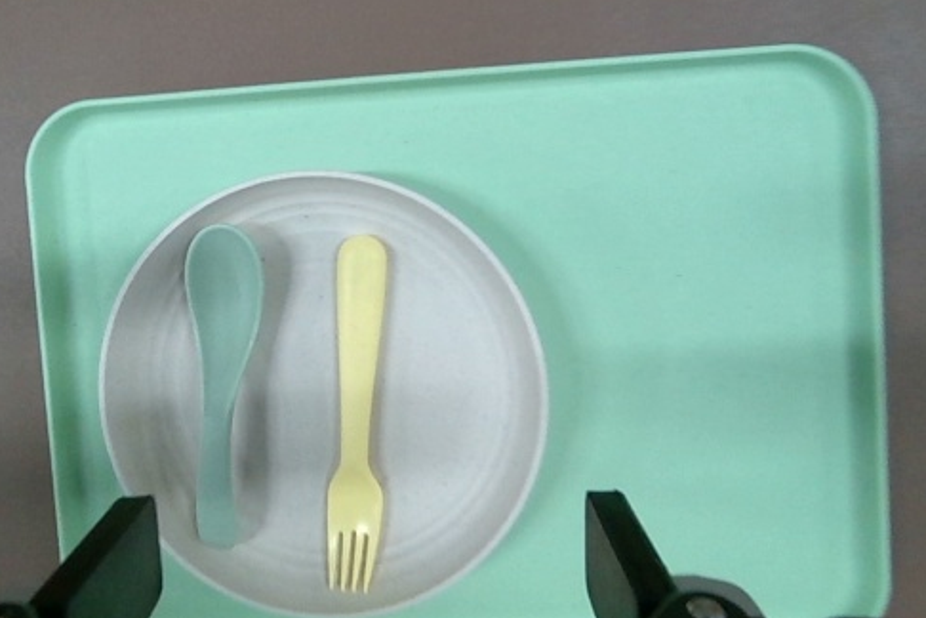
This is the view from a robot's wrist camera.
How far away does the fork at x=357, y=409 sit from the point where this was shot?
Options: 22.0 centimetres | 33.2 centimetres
33.2 centimetres
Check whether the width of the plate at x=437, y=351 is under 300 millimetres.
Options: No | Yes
Yes
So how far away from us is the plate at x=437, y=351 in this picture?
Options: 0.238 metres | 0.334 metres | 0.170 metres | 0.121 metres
0.334 metres
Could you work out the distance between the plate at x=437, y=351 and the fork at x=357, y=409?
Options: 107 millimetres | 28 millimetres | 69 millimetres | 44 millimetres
44 millimetres
